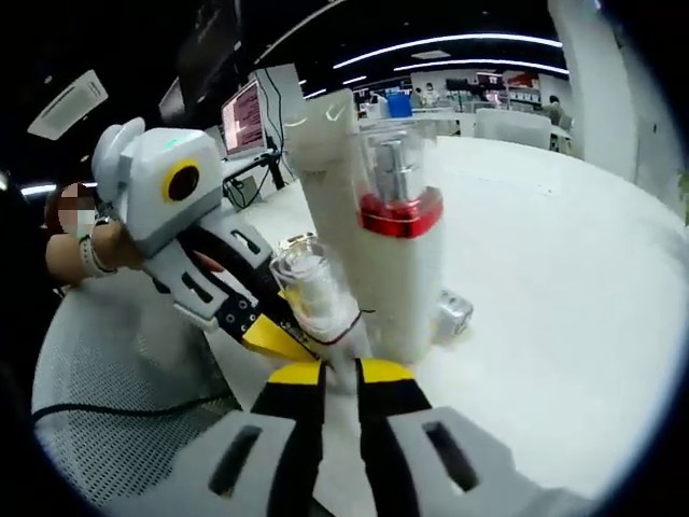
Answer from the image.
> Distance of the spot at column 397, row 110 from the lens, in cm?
236.4
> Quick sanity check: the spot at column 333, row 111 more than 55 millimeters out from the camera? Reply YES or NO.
YES.
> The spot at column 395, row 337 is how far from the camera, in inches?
5.9
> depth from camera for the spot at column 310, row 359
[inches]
5.0
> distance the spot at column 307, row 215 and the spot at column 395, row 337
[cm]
34.6
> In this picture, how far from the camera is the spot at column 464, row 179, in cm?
43.1
